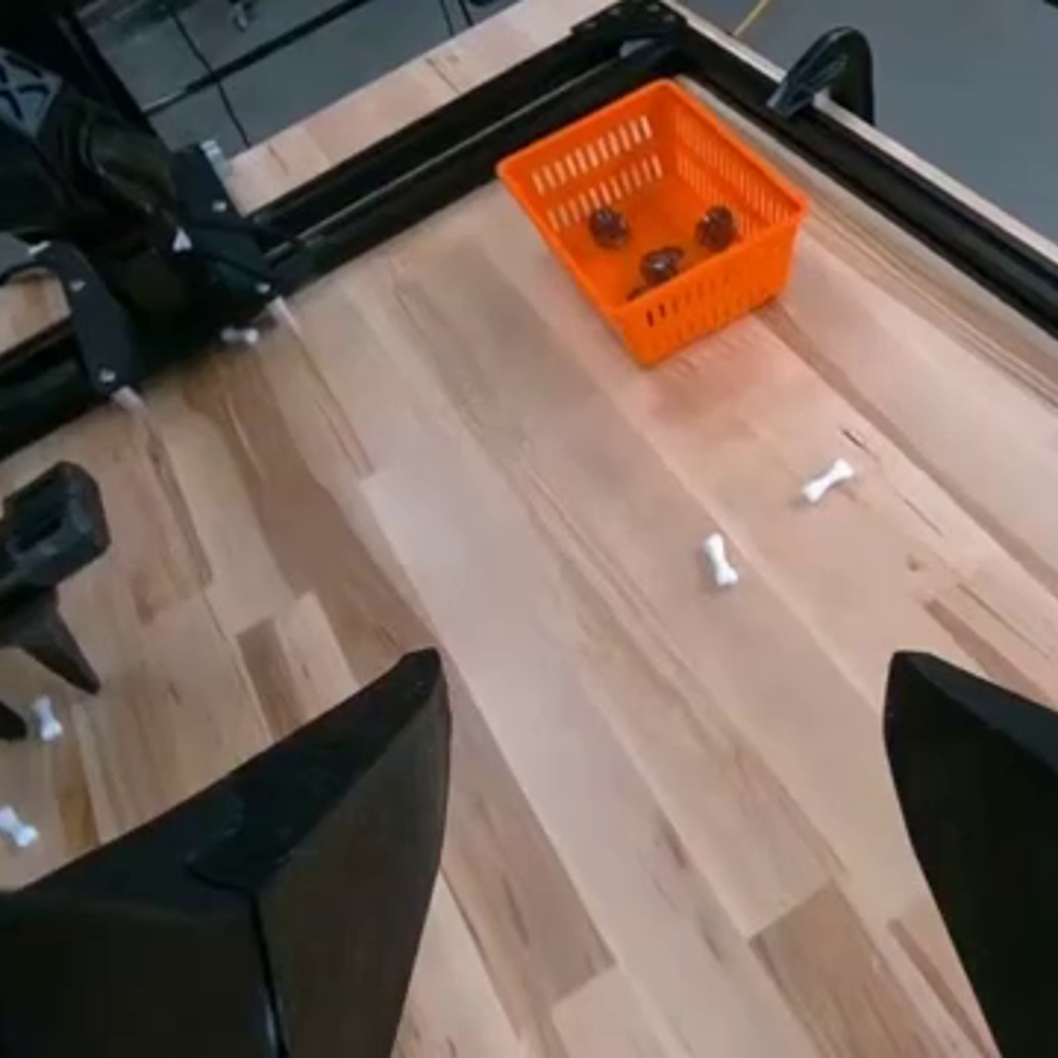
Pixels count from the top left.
(1) How wide should I open the fingers to get around the orange tray?
Solution: Just about 11.5 centimetres.
